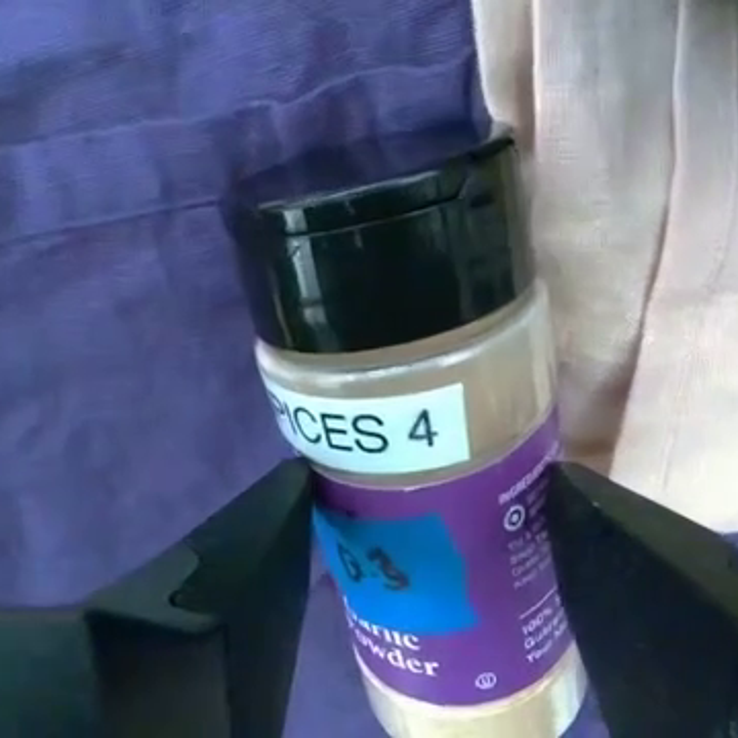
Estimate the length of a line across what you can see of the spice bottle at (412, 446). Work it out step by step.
Physical span ≈ 3.8 cm
Endpoints: (315, 464), (559, 420)
Span in the image = √((559 - 315)² + (464 - 420)²) = 248 px
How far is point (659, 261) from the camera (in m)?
0.113
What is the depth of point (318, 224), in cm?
8.2
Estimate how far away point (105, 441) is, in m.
0.122
